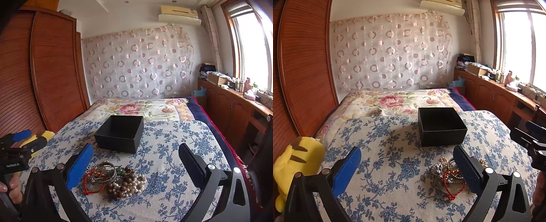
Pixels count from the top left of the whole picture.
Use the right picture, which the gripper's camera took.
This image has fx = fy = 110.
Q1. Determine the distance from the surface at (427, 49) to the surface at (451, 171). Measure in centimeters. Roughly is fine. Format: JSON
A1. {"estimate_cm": 214}

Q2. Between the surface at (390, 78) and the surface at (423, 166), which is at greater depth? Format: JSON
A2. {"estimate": "surface at (390, 78)"}

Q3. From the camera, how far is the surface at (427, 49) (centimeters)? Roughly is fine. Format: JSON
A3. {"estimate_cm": 191}

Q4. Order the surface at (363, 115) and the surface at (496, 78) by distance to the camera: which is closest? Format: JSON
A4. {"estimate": "surface at (363, 115)"}

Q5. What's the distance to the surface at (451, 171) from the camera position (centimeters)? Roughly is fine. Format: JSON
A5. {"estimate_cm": 22}

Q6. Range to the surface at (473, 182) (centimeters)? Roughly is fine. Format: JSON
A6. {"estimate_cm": 6}

